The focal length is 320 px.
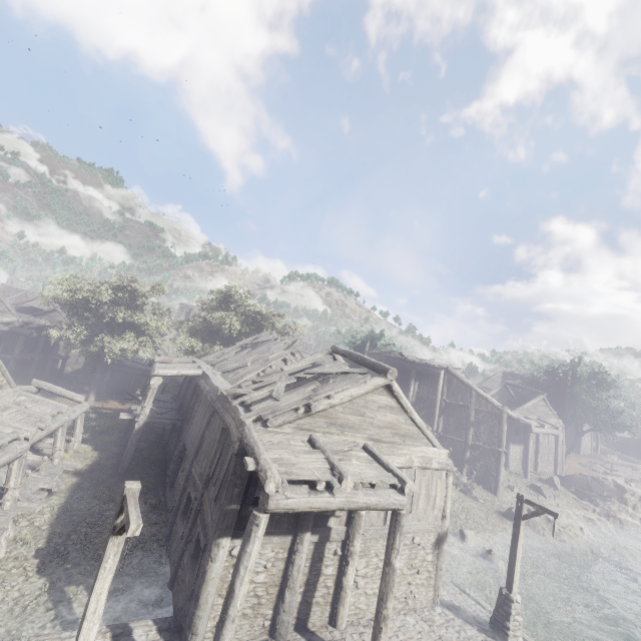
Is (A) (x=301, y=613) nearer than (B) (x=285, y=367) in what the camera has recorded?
Yes

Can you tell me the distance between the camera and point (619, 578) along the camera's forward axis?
1922cm

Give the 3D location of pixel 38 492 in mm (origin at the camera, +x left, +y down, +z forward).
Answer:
(11615, 7076, 13203)

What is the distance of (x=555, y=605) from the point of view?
15.5 meters

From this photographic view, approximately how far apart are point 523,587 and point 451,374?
1531 cm

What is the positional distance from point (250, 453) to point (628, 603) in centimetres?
2307

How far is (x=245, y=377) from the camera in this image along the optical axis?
53.4 ft

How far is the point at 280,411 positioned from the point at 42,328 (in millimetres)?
32811

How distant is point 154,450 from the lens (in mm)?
17578

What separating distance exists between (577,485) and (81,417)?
40.4 m

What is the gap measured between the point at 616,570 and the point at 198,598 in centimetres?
2594

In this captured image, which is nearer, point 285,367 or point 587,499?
point 285,367

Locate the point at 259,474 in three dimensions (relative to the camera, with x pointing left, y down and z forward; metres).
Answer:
(1.47, 3.73, 7.78)

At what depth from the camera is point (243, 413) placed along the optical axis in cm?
1066

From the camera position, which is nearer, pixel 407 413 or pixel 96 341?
pixel 407 413

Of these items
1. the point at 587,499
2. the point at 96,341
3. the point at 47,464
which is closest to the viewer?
the point at 47,464

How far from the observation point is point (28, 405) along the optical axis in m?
13.8

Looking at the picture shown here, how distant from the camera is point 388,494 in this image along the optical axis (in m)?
9.34

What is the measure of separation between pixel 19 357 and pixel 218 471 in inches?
1137

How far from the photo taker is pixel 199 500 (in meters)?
10.9

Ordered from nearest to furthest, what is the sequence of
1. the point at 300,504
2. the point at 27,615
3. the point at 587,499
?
1. the point at 300,504
2. the point at 27,615
3. the point at 587,499

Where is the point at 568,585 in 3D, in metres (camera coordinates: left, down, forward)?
(-13.35, 14.27, 17.27)

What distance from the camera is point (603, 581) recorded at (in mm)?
18453
